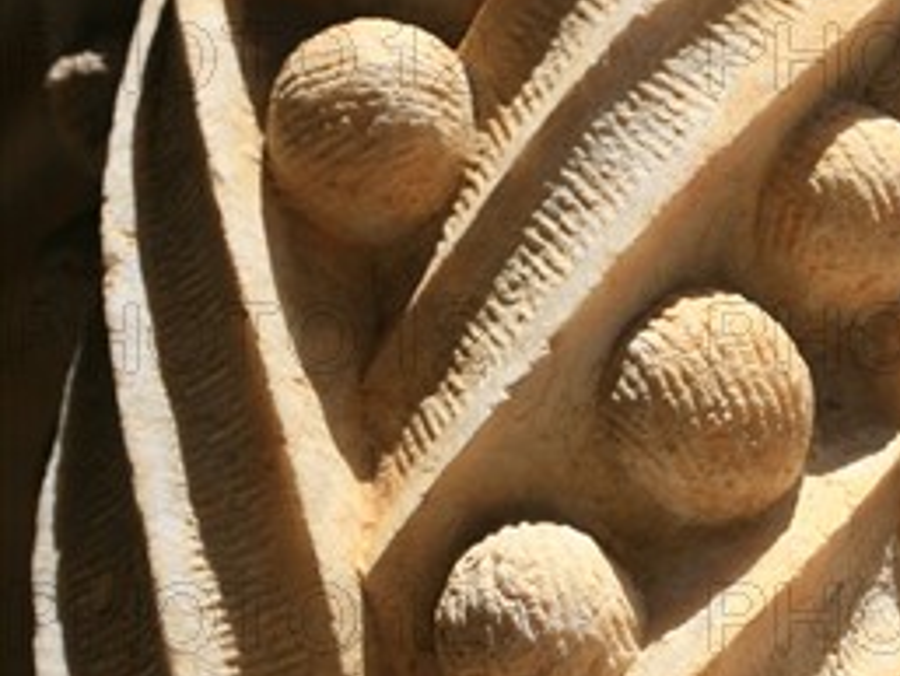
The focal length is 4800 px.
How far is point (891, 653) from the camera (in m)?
0.938
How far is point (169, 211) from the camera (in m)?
0.981
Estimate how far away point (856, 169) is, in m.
0.945
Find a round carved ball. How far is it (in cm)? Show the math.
Position in the image: (709, 408)
Opposite edges: (691, 295), (726, 520)
Size in the image = sqrt((726 - 691)^2 + (520 - 295)^2) = 228 px
Actual size: about 4.4 cm
Depth = focal length * actual size / size in the image = 4800 * 4.4 / 228 = 92.6 cm
